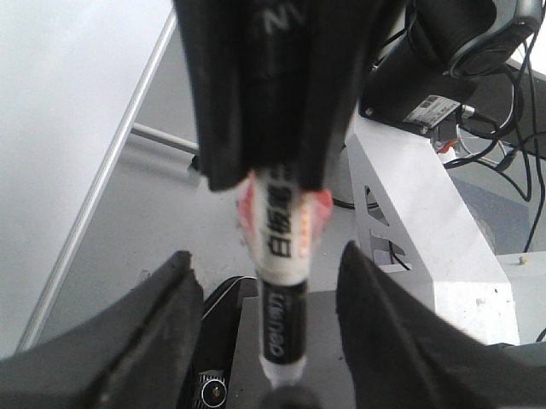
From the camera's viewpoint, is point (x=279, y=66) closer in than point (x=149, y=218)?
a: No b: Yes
b
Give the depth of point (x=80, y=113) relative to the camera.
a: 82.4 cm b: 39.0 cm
b
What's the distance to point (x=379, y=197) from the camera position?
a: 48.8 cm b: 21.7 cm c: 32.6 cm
a
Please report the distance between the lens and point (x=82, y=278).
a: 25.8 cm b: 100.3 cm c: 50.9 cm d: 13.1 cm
b
